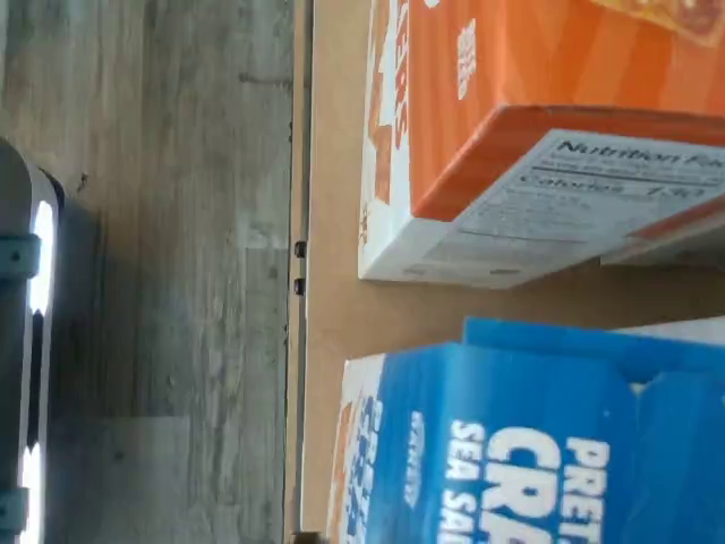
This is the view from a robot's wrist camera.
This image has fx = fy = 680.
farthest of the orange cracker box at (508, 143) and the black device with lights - The black device with lights
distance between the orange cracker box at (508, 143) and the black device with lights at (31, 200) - 26.2 inches
